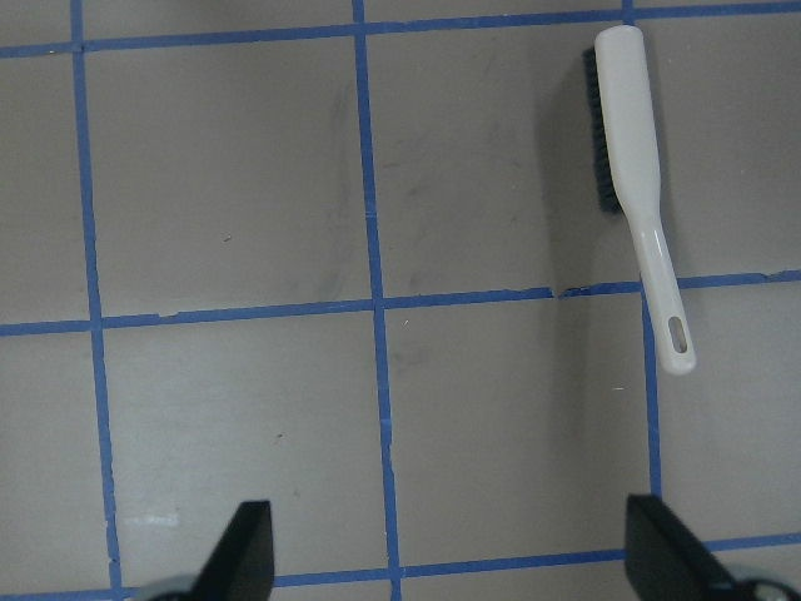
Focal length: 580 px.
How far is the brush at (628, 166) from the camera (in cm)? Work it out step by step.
Real size ~ 26.8 cm
Edge pixels: (606, 30), (662, 366)
Apparent size = sqrt((662 - 606)**2 + (366 - 30)**2) = 341 px
Distance from the camera = focal length * real size / apparent size = 580 * 26.8 / 341 = 45.6 cm
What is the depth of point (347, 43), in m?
0.500
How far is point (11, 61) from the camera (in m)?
0.491
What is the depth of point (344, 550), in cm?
51.2
